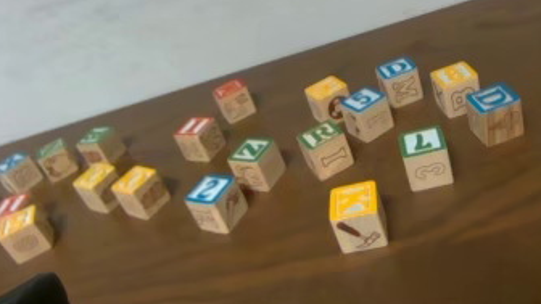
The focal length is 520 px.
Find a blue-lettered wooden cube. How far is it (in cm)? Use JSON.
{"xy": [495, 102], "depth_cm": 37.1}
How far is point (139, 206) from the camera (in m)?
0.42
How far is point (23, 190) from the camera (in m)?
0.53
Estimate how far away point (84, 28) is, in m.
0.59
